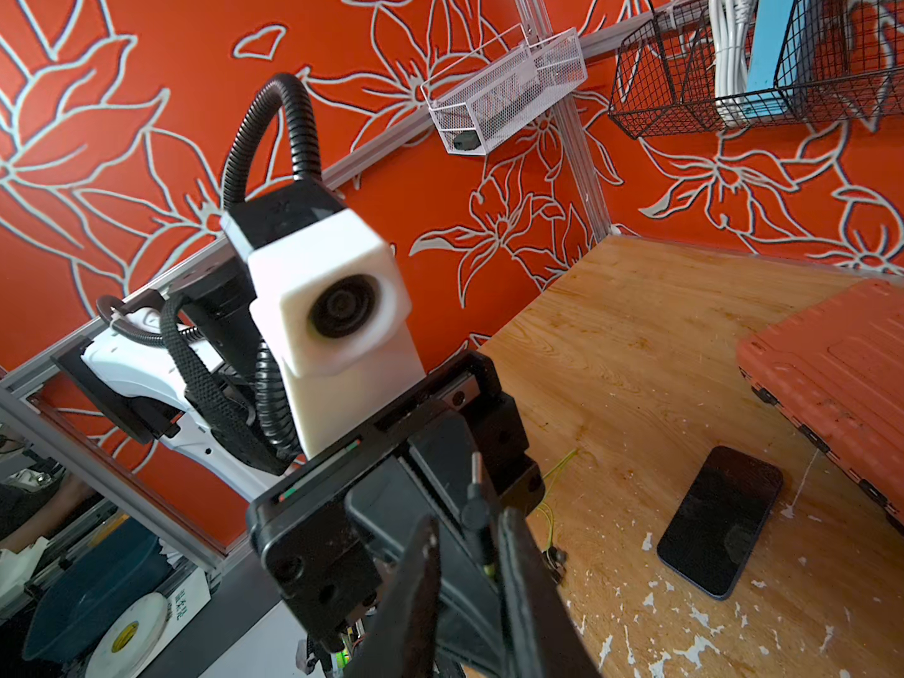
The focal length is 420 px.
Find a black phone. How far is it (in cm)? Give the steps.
Location: (705, 544)
Edge pixels: (688, 579), (751, 457)
Apparent size = √((751 − 688)² + (579 − 457)²) = 137 px
True size ≈ 14.4 cm
Depth = focal length × true size ÷ apparent size = 420 × 14.4 ÷ 137 = 44.1 cm
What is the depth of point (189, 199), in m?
0.61
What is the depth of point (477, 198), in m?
0.85
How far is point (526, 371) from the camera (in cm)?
75.5
